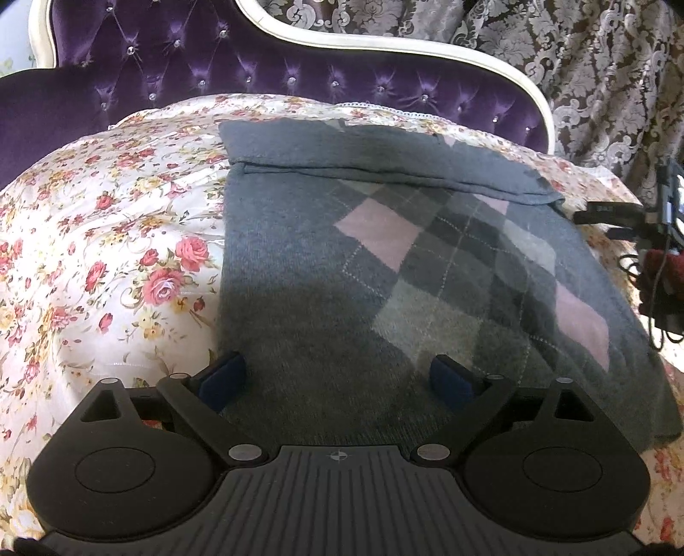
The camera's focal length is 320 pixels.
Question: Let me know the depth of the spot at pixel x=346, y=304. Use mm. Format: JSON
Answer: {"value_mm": 156}

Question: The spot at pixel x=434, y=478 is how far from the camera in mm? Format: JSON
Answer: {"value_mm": 51}

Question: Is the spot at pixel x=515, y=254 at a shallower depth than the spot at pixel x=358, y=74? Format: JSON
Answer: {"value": true}

